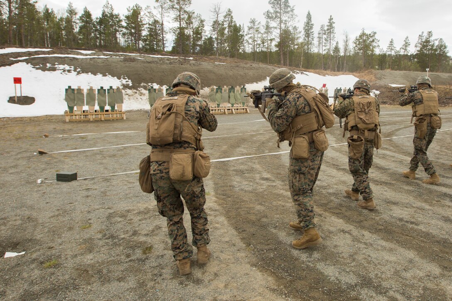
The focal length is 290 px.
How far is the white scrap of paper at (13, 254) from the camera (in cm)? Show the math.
Endpoints: (3, 255), (25, 252)
Actual size ≈ 24.3 cm
Size in the image = √((25 - 3)² + (255 - 252)²) = 22 px
Distance = focal length · actual size / size in the image = 290 · 24.3 / 22 = 320.3 cm
